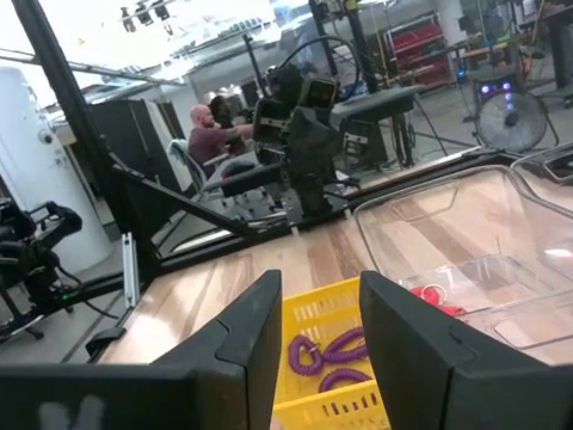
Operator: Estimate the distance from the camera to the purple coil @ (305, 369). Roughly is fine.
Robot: 35 cm
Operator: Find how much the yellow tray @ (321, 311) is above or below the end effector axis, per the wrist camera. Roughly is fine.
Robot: Down 18 cm
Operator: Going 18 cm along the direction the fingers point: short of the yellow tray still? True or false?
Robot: True
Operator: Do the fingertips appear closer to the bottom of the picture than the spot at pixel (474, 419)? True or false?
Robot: False
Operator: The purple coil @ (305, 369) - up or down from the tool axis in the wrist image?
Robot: Down
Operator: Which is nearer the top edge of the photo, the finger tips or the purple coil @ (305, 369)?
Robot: The finger tips
